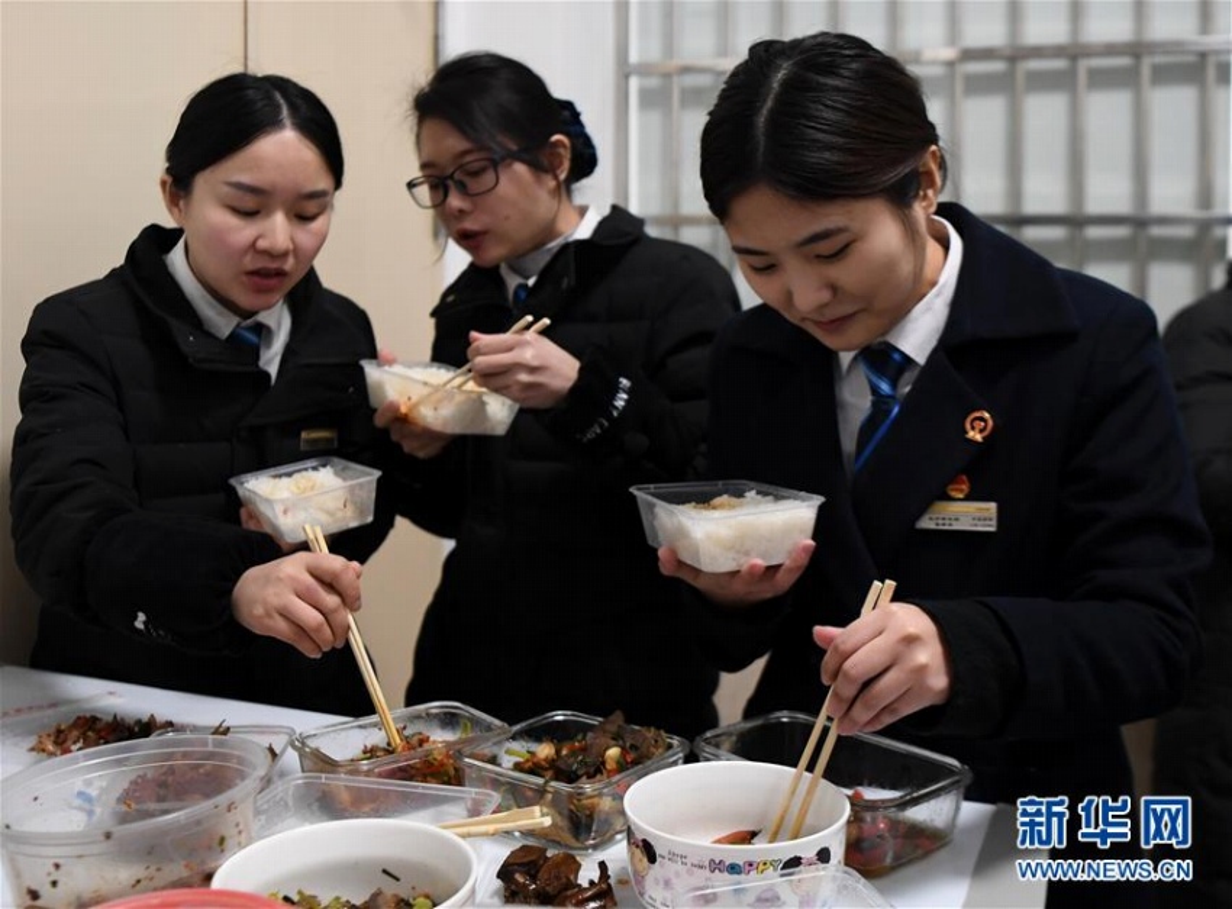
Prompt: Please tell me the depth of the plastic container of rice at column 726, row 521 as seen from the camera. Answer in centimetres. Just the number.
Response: 142

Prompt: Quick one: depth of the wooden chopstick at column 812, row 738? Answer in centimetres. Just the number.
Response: 126

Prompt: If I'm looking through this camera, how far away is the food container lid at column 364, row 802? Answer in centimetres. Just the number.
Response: 129

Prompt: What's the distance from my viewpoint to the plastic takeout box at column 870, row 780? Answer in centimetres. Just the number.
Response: 138

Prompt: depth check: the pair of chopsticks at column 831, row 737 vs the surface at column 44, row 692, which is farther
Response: surface at column 44, row 692

